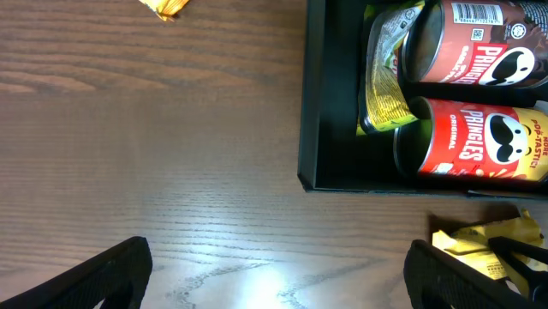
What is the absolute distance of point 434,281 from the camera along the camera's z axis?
0.078 metres

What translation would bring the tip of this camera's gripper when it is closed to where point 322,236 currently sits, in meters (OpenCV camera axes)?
(0.048, 0.049, 0.188)

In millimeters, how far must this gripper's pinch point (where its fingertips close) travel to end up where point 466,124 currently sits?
191

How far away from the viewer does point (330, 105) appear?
273 millimetres

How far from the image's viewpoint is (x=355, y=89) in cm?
27.2

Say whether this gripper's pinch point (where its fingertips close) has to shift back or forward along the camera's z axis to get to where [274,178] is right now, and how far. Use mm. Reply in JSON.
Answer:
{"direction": "forward", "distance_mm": 185}

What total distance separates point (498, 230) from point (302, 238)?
0.620ft

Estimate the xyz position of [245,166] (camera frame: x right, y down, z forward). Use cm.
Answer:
(-3.1, 1.2, 27.9)

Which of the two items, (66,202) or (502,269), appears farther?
(66,202)

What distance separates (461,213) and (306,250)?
0.164m

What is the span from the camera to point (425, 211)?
28.2 cm

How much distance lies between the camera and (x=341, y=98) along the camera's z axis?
10.75 inches

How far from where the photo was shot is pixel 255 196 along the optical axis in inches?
11.06

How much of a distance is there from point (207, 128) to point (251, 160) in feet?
0.176

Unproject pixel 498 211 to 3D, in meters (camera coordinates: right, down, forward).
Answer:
(0.228, 0.058, 0.281)

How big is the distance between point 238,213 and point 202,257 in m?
0.060

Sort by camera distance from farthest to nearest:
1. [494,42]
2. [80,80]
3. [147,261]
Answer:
[80,80], [494,42], [147,261]

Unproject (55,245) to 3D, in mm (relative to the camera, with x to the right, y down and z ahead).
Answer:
(-229, 93, 284)

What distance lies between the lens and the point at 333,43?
27.0 centimetres

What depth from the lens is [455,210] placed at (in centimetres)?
28.1

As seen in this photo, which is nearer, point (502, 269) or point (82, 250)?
point (502, 269)

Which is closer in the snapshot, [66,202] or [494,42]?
[494,42]

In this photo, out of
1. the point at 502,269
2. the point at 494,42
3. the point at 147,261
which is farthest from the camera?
the point at 502,269

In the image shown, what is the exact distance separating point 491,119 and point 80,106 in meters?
0.367

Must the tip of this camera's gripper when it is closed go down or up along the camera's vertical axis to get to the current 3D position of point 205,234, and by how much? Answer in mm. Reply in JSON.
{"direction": "down", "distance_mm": 48}

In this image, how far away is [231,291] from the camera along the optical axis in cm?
28.6

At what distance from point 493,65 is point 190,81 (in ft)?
0.856
